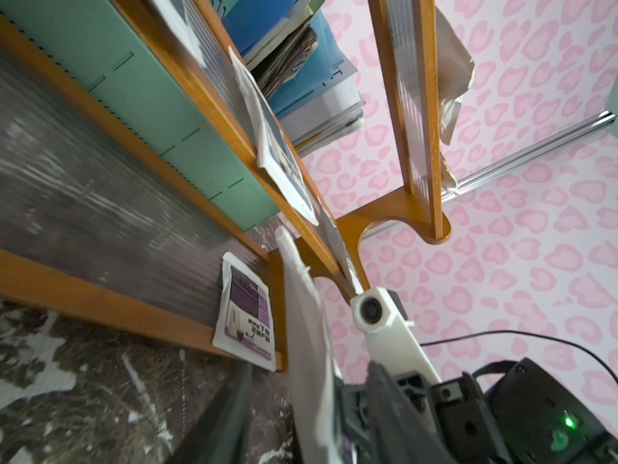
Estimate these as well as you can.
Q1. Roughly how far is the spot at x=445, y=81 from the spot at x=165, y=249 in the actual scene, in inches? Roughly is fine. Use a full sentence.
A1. A straight line from the spot at x=445, y=81 to the spot at x=165, y=249 would be 12 in long.

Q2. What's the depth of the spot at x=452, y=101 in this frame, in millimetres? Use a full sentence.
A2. The camera sees the spot at x=452, y=101 at a depth of 203 mm.

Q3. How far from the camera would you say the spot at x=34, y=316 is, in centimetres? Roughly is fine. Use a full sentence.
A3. The z-distance from the camera to the spot at x=34, y=316 is 16 cm.

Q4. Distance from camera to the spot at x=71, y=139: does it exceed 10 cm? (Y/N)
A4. Y

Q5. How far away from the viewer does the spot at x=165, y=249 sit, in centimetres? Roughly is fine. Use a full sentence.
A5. The spot at x=165, y=249 is at a depth of 28 cm.

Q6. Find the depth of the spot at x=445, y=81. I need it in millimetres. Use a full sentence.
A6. The range from the camera to the spot at x=445, y=81 is 198 mm.

